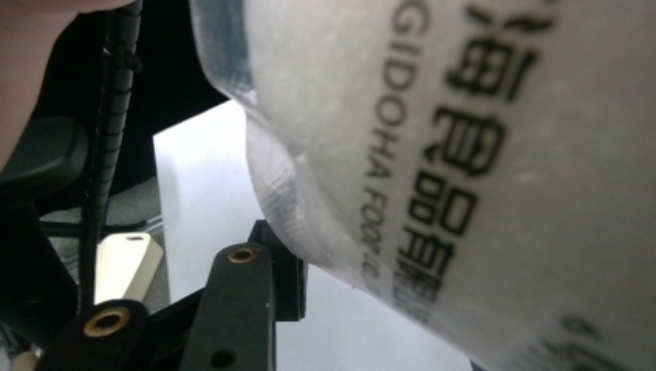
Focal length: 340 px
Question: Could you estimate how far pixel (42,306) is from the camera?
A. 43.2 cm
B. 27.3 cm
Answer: B. 27.3 cm

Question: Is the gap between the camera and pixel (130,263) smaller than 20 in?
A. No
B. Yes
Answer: A. No

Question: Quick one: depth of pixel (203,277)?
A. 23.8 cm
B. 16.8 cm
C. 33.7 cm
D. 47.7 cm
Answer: A. 23.8 cm

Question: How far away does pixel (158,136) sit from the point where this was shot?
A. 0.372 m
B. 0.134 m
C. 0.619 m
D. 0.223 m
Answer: A. 0.372 m

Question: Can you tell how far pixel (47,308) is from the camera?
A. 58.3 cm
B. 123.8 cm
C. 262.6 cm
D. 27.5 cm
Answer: D. 27.5 cm

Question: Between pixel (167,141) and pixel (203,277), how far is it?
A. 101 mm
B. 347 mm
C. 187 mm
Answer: C. 187 mm

